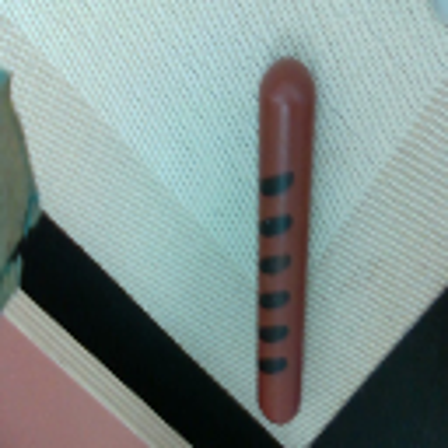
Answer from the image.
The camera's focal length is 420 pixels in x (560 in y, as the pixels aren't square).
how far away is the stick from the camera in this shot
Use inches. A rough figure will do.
6 inches.

